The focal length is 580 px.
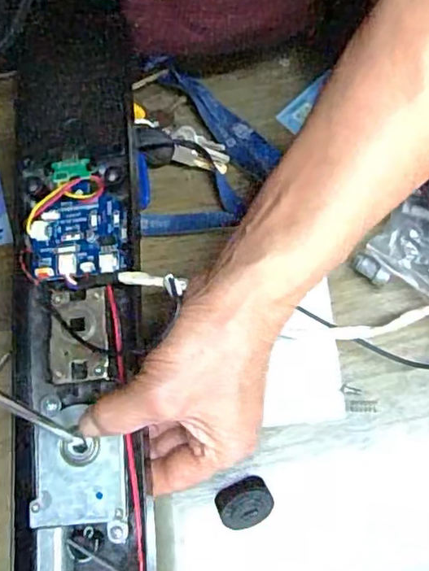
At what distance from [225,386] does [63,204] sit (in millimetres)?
162

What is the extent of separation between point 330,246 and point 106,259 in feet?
0.464

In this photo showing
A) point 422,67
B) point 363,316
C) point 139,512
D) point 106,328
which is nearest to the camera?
point 422,67

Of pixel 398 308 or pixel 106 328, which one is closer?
pixel 106 328

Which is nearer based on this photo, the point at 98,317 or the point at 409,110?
the point at 409,110

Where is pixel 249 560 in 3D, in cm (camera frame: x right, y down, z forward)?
(2.2, 17.6, 35.7)

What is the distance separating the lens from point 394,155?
26.5cm

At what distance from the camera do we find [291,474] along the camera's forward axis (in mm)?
372

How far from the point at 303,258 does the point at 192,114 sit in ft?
0.687

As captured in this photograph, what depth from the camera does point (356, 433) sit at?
14.78 inches

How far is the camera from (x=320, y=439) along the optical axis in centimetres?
37.6

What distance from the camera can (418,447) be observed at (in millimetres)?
374

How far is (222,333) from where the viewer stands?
265 mm

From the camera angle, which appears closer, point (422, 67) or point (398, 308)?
point (422, 67)

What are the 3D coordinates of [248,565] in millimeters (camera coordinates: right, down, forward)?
(22, 179, 357)

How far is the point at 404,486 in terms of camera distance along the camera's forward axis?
36.9 cm

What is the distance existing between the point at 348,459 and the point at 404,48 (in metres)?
0.246

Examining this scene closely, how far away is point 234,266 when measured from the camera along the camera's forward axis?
0.896 ft

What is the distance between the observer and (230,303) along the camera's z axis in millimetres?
266

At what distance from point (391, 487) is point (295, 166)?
223mm

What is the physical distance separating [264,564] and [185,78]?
13.51 inches

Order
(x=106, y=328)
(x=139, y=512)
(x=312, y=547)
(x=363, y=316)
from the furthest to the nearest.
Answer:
(x=363, y=316) > (x=312, y=547) > (x=106, y=328) > (x=139, y=512)

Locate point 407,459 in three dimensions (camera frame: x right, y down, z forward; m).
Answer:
(0.128, 0.115, 0.372)
